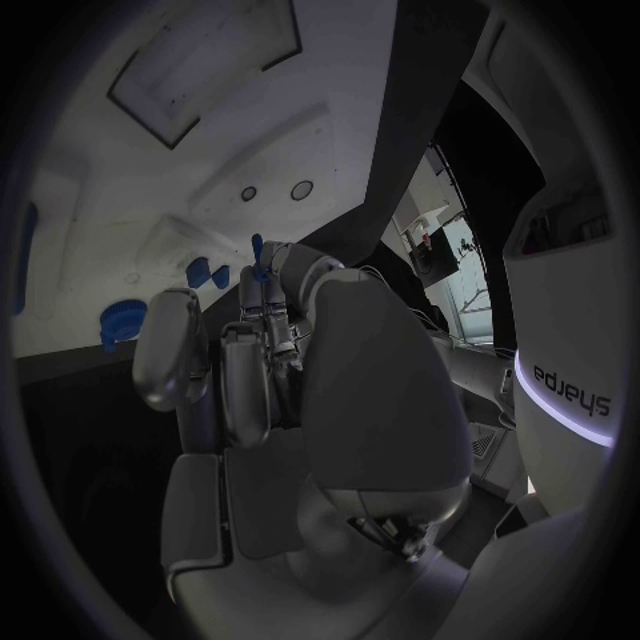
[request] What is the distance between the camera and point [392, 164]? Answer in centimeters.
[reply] That's 18.0 centimeters.
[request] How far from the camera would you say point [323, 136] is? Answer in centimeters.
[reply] I'd say 10.4 centimeters.
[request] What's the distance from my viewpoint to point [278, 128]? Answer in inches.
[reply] Roughly 3.3 inches.
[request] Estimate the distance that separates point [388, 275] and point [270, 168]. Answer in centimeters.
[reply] approx 142.8 centimeters
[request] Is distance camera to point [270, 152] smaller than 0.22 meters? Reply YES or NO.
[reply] YES.
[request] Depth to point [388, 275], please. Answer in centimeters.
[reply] Estimated at 137.4 centimeters.
